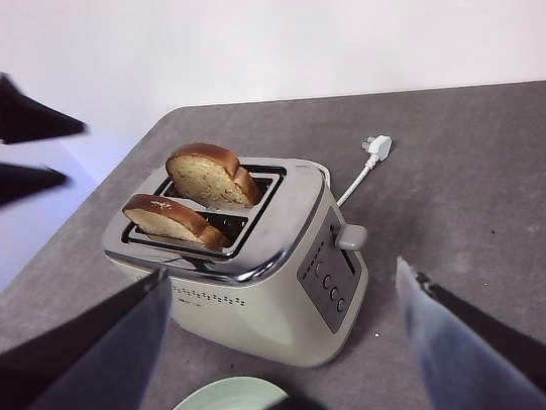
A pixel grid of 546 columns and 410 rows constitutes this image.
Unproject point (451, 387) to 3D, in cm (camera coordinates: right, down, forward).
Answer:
(4.0, 4.0, 10.2)

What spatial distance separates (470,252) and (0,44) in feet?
4.24

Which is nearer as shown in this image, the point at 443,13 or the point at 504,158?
the point at 504,158

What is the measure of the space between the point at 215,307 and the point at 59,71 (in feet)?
3.36

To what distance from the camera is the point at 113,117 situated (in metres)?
1.27

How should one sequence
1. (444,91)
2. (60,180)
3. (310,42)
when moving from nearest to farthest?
(60,180), (444,91), (310,42)

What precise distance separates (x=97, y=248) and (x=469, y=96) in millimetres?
685

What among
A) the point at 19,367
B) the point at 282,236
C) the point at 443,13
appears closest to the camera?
the point at 19,367

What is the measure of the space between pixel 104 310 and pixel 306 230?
0.31 meters

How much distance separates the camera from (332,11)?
738mm

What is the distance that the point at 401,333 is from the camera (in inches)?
19.15

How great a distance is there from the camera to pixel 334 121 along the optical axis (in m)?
0.81

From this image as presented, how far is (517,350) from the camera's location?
0.09 meters

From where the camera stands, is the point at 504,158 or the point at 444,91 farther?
the point at 444,91

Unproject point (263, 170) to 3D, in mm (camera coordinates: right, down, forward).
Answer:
(-9, -36, 472)

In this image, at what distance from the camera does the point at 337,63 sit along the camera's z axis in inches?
31.97

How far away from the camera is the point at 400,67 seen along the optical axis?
2.494ft

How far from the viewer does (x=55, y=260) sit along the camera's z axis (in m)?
0.86

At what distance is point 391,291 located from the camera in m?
0.53

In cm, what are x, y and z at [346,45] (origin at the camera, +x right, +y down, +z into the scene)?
(12.7, -27.5, 77.6)

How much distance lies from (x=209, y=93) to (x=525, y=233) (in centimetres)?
73.1

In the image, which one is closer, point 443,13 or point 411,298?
point 411,298

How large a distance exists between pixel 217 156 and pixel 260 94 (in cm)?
54.0
